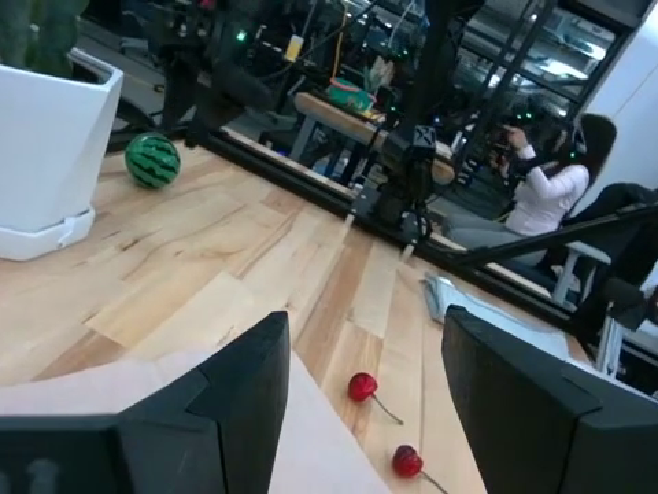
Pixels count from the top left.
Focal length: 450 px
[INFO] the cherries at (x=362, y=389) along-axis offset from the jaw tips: 7.9 in
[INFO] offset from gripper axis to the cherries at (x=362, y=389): 0.8 in right / 6.7 in down
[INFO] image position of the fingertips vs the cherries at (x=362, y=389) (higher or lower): higher
